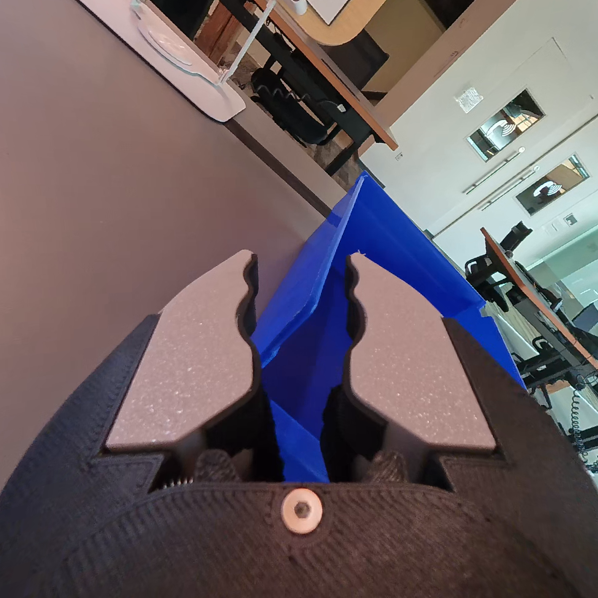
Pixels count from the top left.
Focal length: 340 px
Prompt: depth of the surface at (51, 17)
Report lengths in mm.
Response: Approximately 298 mm

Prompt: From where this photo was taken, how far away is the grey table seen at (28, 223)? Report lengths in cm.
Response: Approximately 18.0 cm

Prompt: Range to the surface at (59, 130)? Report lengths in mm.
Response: Approximately 230 mm

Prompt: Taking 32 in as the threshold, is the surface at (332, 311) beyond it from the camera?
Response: No

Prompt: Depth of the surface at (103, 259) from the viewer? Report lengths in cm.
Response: Approximately 20.0 cm

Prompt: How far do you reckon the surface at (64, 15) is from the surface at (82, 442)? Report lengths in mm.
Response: Approximately 434 mm

